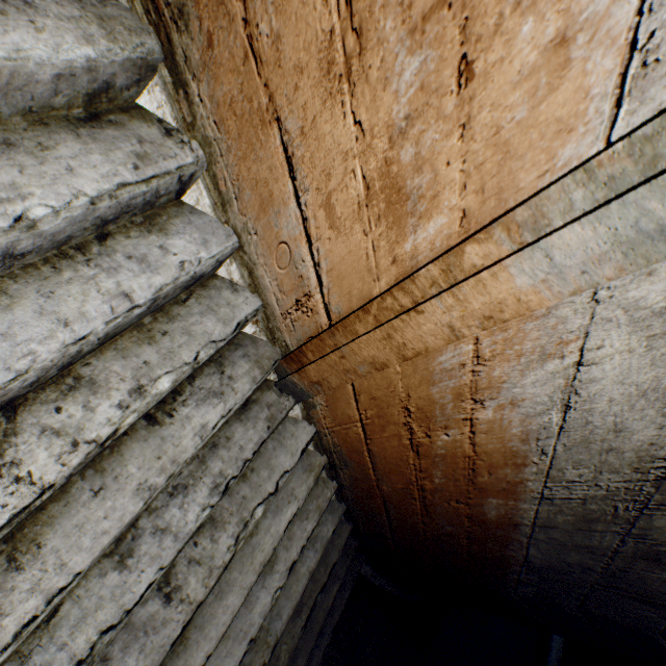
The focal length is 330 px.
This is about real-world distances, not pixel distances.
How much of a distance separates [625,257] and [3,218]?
4.58ft

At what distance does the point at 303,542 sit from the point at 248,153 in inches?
84.0

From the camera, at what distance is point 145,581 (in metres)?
1.22

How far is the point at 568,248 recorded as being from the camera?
2.40ft

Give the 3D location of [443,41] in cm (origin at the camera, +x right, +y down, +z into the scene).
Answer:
(23, -60, 68)

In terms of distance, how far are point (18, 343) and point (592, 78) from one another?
4.52ft

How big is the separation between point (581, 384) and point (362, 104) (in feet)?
3.22

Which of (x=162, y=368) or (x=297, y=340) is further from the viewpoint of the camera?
(x=297, y=340)

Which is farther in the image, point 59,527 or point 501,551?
point 501,551

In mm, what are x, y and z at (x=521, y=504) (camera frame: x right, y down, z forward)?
(821, 744, 1447)

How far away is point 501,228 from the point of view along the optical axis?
0.80 metres

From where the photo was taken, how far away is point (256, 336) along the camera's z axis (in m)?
1.63

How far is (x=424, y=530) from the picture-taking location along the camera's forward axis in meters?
2.09

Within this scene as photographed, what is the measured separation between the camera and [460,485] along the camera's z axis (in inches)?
62.9

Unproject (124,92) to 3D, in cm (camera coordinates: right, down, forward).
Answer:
(-63, -73, 101)

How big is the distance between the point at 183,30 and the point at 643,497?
2.03 metres

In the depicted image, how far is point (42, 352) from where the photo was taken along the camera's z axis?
2.85 ft

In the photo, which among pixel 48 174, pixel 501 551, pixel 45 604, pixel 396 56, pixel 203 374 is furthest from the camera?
pixel 501 551

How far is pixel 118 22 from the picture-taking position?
922 mm

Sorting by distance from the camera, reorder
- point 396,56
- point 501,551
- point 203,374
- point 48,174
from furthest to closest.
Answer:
point 501,551, point 203,374, point 48,174, point 396,56

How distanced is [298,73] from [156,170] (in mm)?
525

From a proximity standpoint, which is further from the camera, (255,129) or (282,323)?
(282,323)

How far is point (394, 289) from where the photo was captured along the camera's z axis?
1062 millimetres
